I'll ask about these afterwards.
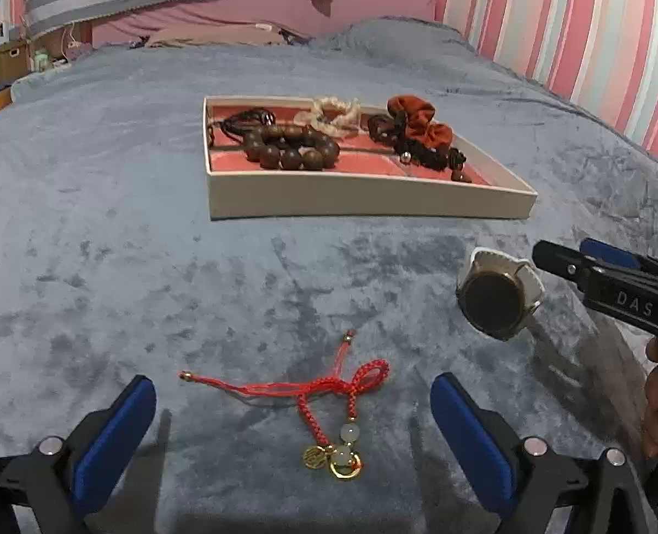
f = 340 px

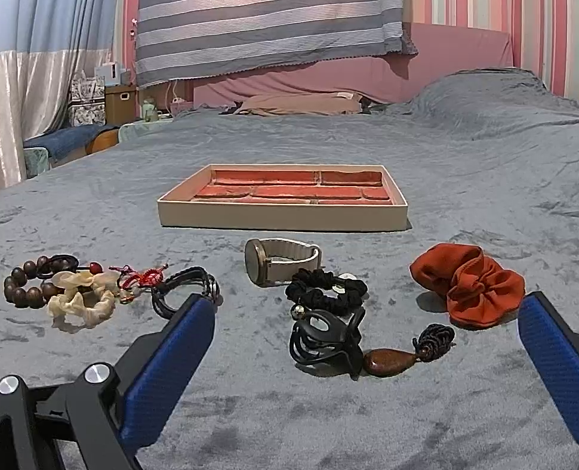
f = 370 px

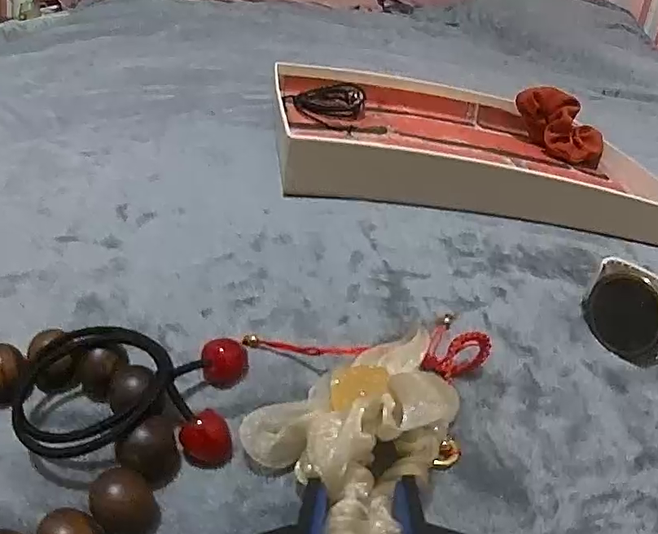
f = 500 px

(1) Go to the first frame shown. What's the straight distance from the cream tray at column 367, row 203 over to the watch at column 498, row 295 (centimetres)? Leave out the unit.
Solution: 11.9
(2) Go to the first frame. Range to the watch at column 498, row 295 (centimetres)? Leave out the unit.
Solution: 18.5
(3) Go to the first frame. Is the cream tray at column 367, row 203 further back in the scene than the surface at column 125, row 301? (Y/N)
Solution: Y
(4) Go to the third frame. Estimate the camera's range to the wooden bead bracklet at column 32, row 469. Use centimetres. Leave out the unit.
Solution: 12.7
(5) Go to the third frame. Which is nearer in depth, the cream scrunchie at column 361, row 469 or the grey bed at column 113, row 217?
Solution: cream scrunchie
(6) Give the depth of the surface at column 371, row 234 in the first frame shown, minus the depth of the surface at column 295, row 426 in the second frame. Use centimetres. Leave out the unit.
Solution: 4.0
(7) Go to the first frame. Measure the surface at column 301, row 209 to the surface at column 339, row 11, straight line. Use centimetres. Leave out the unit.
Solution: 190.1
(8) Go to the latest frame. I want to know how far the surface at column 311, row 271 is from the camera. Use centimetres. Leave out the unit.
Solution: 22.4
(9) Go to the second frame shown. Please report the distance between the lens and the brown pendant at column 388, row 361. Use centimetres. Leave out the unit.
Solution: 24.6
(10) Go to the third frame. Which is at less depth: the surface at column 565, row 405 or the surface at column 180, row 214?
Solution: surface at column 565, row 405
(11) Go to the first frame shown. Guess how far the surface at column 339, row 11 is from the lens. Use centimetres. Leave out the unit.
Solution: 150.8
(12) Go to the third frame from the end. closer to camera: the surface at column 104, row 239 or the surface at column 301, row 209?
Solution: surface at column 104, row 239
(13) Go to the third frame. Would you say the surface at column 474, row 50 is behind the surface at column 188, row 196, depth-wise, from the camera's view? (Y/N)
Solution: Y
